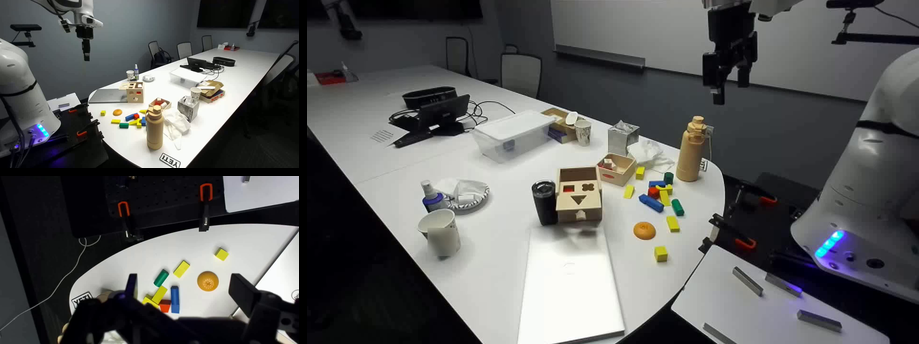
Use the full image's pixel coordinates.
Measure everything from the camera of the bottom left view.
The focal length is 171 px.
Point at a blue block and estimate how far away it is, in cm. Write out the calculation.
Pixel: (174, 298)
Edge pixels: (174, 286), (175, 313)
Apparent span = sqrt((175 - 174)**2 + (313 - 286)**2) = 27 px
Physical span ~ 10.1 cm
Distance = focal length * physical span / apparent span = 171 * 10.1 / 27 = 64.0 cm
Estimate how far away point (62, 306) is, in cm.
178.6
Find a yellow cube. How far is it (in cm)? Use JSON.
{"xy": [221, 254], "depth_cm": 55.6}
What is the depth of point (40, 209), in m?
1.640
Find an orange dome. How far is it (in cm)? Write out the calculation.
Pixel: (207, 281)
Edge pixels: (197, 281), (218, 281)
Apparent span = 218 - 197 = 21 px
Physical span ~ 7.1 cm
Distance = focal length * physical span / apparent span = 171 * 7.1 / 21 = 57.8 cm
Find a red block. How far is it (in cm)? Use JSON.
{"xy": [165, 306], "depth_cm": 62.4}
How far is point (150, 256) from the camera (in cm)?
62.6
